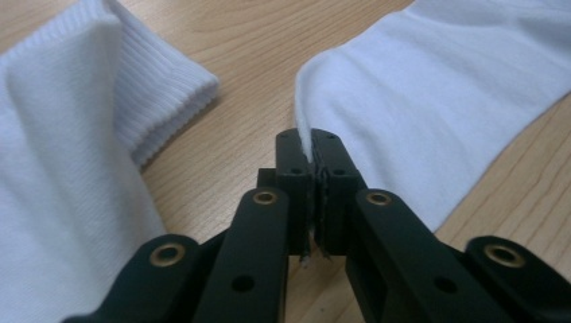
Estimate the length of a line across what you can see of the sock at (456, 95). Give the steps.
Actual span ~ 8.2 cm
Endpoints: (379, 22), (506, 143)
Span in the image = sqrt((506 - 379)**2 + (143 - 22)**2) = 175 px
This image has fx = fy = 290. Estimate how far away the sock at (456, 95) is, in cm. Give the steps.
Distance from the camera = focal length * actual span / span in the image = 290 * 8.2 / 175 = 13.6 cm
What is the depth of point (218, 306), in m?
0.047
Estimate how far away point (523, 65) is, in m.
0.133
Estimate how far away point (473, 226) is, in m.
0.110
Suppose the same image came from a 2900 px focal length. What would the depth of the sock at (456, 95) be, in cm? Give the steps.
Distance from the camera = focal length * actual span / span in the image = 2900 * 8.2 / 175 = 135.9 cm
